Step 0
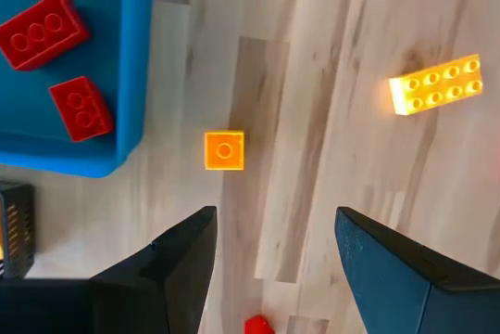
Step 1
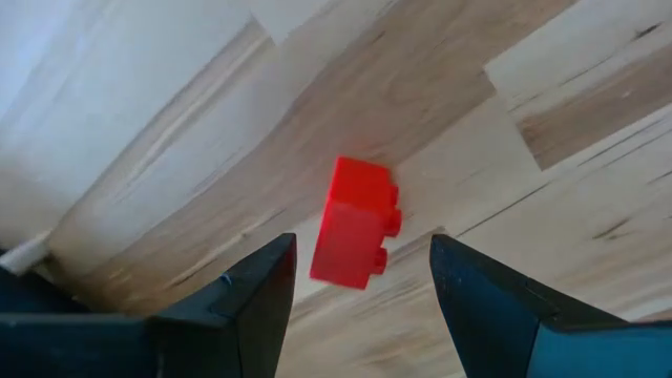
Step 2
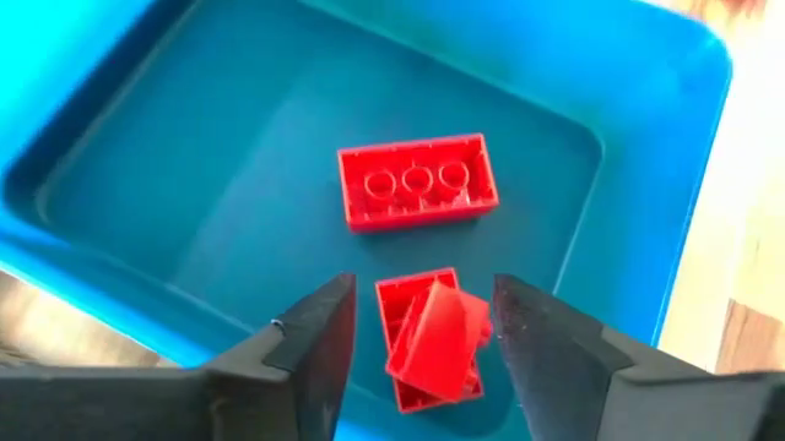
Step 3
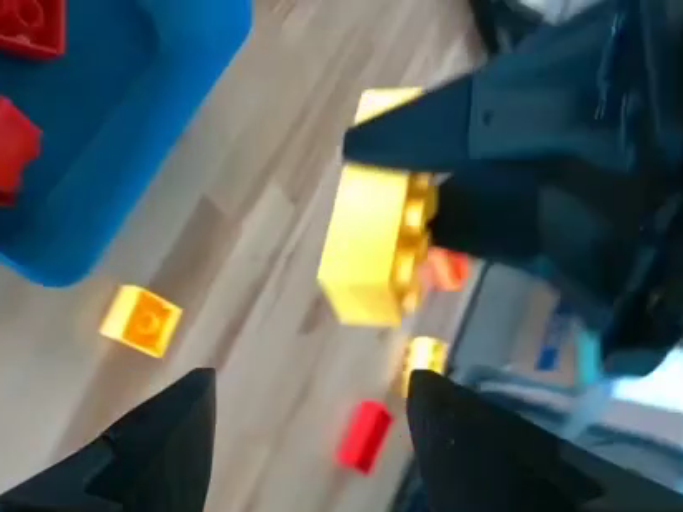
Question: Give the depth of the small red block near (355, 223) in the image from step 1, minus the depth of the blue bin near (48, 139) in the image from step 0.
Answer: -17.6 centimeters

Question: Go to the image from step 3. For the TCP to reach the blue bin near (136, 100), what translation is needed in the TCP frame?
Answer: left: 9.0 centimeters; up: 6.0 centimeters; forward: 23.6 centimeters

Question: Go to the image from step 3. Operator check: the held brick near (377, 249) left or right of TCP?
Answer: right

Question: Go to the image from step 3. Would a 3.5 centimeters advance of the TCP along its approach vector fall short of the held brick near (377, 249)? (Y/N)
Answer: Y

